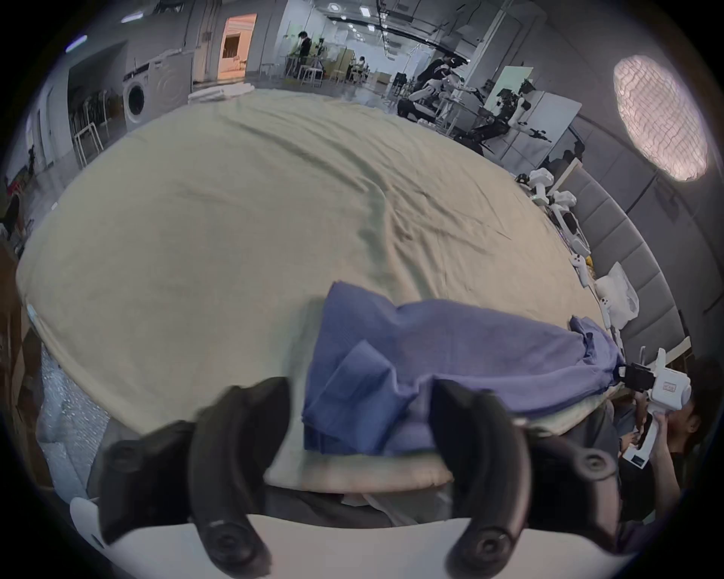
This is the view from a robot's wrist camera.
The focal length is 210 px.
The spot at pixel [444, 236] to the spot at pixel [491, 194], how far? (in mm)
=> around 376 mm
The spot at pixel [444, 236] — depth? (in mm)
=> around 279 mm
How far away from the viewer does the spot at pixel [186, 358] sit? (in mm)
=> around 118 mm
